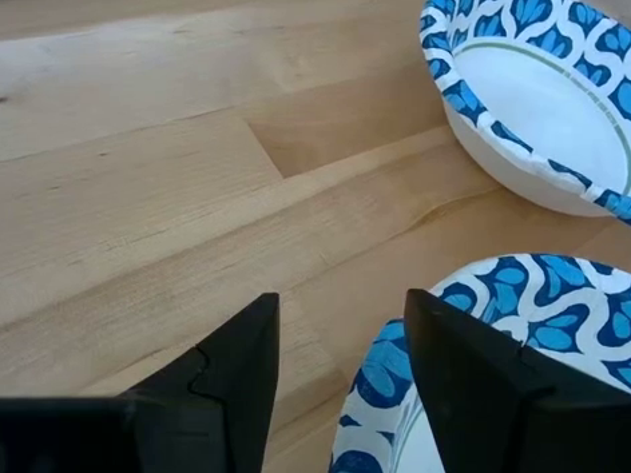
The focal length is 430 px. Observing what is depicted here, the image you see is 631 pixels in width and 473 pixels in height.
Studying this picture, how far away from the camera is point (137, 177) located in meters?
0.17

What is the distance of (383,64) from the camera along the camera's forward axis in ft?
0.83

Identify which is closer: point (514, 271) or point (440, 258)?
point (514, 271)

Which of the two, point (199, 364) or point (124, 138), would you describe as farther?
point (124, 138)

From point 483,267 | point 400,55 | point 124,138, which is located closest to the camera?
point 483,267

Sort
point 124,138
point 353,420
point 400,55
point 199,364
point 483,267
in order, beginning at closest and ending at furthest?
point 199,364, point 353,420, point 483,267, point 124,138, point 400,55

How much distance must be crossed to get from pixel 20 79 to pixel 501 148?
203mm

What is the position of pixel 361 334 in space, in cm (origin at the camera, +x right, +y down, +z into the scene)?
(1.7, 3.7, 16.2)

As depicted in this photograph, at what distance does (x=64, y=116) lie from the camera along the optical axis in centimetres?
17.2

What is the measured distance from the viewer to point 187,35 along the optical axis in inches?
8.59

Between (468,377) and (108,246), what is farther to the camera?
(108,246)

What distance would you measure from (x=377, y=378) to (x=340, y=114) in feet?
0.48

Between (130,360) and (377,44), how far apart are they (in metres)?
0.22

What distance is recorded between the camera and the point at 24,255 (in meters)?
0.14

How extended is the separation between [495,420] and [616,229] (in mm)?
225

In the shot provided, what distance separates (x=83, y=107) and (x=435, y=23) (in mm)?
166

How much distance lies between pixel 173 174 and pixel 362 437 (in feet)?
0.40

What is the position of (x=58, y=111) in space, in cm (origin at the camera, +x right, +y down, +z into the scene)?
(-10.6, -5.1, 17.3)

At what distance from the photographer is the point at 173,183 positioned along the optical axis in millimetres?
171

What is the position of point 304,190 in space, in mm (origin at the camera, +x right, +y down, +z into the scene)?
(-5, -20, 189)

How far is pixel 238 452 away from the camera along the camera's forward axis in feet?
0.22

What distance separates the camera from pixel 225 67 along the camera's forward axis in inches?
8.43

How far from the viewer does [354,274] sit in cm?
17.5
